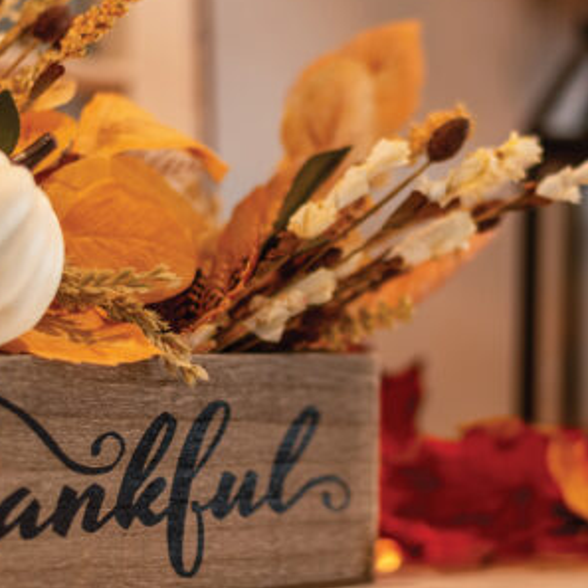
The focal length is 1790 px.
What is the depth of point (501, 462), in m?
0.74
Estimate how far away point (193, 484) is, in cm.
60.6
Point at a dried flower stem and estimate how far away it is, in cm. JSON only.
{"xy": [129, 309], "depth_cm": 58.4}
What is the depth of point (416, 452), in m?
0.76
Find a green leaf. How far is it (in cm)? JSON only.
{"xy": [309, 183], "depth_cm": 63.4}
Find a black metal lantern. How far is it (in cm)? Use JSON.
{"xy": [583, 133], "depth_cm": 82.1}
